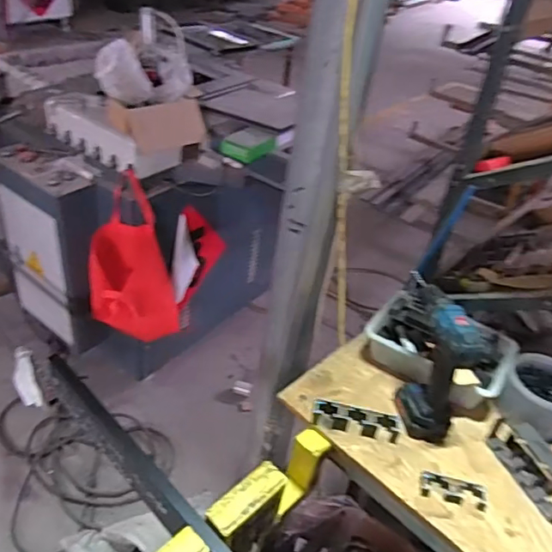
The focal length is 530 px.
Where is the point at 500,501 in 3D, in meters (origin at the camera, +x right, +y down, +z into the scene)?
(0.328, 0.332, 0.806)

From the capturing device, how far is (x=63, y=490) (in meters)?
1.677

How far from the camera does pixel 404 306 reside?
102.0 cm

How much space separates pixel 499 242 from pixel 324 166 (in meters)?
0.551

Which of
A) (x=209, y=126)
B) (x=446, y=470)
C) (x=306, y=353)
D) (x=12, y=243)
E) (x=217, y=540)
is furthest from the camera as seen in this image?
(x=12, y=243)

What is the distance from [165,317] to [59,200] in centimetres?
45.3

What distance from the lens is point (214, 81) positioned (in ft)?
5.800

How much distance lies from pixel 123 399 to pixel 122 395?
0.020m

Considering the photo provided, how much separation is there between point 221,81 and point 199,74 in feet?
0.268

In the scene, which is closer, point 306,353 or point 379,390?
point 379,390

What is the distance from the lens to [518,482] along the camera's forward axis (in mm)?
825

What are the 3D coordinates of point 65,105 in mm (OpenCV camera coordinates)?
(-624, -506, 1538)

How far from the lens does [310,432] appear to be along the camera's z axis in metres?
0.854

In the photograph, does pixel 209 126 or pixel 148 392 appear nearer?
pixel 209 126

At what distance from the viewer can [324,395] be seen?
3.050 feet

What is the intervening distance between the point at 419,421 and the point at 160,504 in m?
0.413

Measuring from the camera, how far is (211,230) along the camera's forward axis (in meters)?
1.781

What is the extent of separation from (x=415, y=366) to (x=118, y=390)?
1361 millimetres

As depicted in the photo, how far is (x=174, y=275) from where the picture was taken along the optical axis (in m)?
1.701

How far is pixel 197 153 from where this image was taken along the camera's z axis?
1607 millimetres

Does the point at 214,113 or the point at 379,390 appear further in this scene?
the point at 214,113

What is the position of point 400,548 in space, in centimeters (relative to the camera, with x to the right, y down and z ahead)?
(28.4, 62.6, 124.5)

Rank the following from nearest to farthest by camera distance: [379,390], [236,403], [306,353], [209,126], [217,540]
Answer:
[217,540], [379,390], [306,353], [209,126], [236,403]
